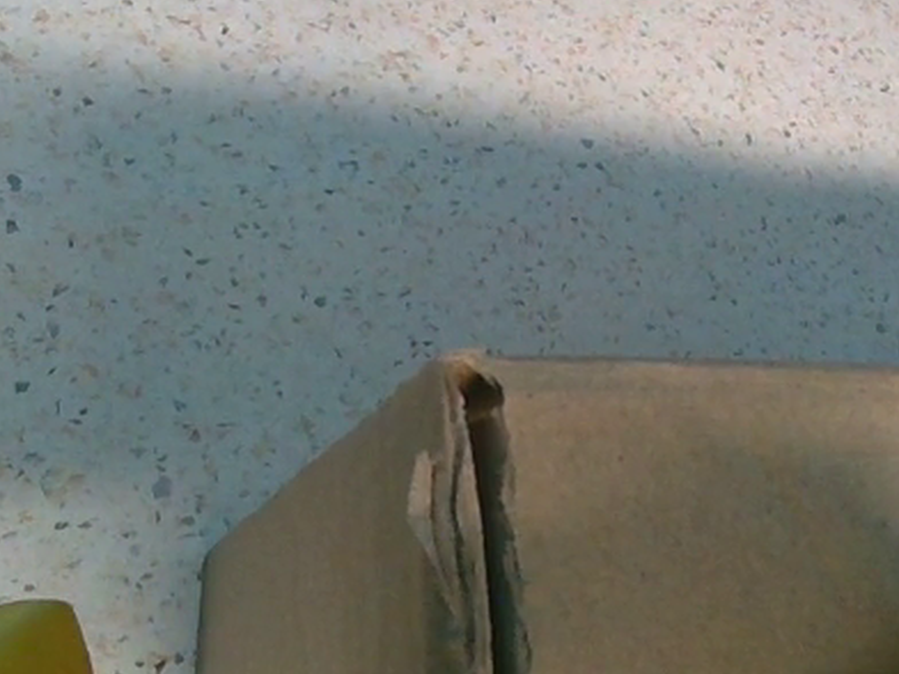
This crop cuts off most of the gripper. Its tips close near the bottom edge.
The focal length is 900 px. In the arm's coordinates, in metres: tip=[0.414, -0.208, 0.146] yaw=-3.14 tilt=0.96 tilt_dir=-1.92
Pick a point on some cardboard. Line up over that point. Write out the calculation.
Cardboard: pixel (588, 617)
Going straight down, the gripper lands at: (525, 656)
Gap right in the picture ≈ -0.004 m
Gap up in the picture ≈ 0.002 m
Picture right, in the arm's axes = (cos(yaw), sin(yaw)) = (cos(-3.14), sin(-3.14)) = (-1.000, -0.002)
Picture up, in the arm's axes = (-sin(yaw), cos(yaw)) = (0.002, -1.000)
Move = gap right × picture right + gap up × picture up = -0.004 × (-1.000, -0.002) + 0.002 × (0.002, -1.000) = (0.004, -0.002) m
New position = tip + move = (0.414, -0.208) + (0.004, -0.002) = (0.418, -0.210) m
Length of the move = √(0.004² + (-0.002)²) = 0.004 m
Already lined up (within 0.02 m)? 0.004 < 0.02, so yes
